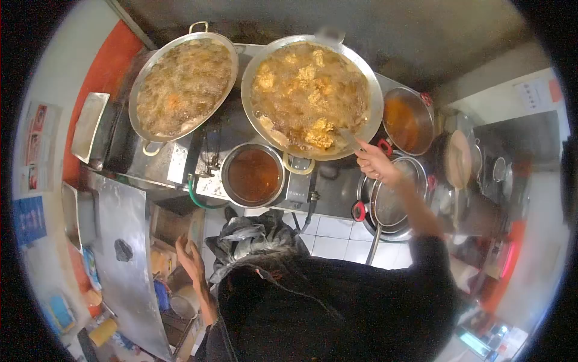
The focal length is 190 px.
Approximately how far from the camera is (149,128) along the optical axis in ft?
1.66

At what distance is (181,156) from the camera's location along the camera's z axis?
68.5 cm

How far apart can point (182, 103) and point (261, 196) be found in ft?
1.55

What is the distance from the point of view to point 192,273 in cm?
43.4

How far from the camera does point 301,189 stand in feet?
2.42

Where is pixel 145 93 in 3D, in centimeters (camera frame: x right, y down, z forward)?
(-59.9, -35.5, 48.9)

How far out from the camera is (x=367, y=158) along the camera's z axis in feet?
1.53

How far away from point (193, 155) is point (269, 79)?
476 millimetres

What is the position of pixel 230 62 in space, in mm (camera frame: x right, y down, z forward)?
(-228, -422, 522)

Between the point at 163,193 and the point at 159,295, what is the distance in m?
0.89

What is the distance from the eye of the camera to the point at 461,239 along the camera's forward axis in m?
1.02

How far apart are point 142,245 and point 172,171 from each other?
0.35 meters

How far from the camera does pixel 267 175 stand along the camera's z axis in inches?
28.63

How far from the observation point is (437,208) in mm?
805

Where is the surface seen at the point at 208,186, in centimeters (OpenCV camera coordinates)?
(-38.3, 2.1, 76.0)

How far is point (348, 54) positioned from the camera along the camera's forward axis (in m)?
0.58
